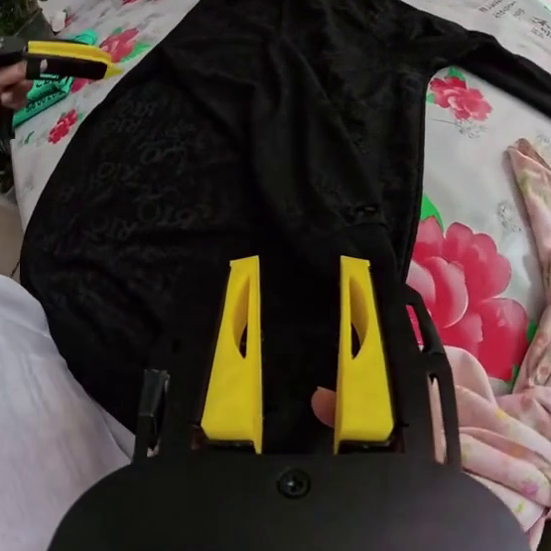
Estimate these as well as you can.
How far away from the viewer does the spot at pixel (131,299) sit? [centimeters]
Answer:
approximately 32.7 cm
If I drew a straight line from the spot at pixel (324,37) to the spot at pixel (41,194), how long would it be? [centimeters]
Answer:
approximately 58.6 cm
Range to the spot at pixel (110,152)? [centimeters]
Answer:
approximately 39.9 cm
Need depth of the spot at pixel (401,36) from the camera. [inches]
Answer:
approximately 13.1 in
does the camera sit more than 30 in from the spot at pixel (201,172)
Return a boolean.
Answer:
false
